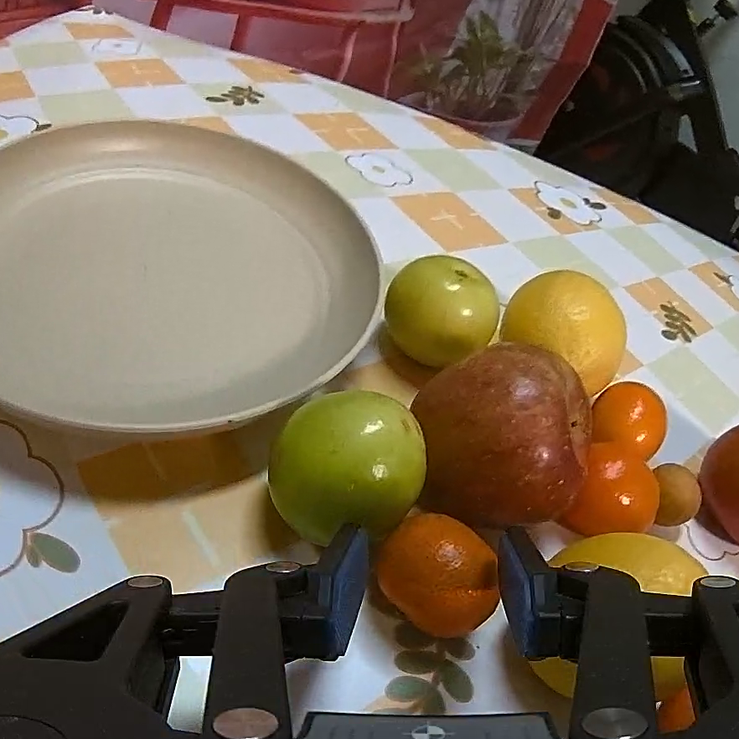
<question>how wide the tangerine is, in m? Return JSON.</question>
<answer>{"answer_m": 0.036}</answer>
<question>Guess how far the green apple at pixel column 348, row 472 is from the lens. (in m) Return JSON.</question>
<answer>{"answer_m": 0.170}</answer>
<question>Which is the far one, the red apple at pixel column 502, row 432 or the beige plate? Return JSON.</question>
<answer>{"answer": "beige plate"}</answer>
<question>Estimate, in the real 3D scene, the distance from the beige plate at pixel column 142, row 269 to the tangerine at pixel column 439, row 568. (in m) Return JSON.</question>
<answer>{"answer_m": 0.172}</answer>
<question>Length of the straight line joining the red apple at pixel column 502, row 432 and the green apple at pixel column 348, row 472, in m? Return JSON.</question>
<answer>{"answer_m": 0.047}</answer>
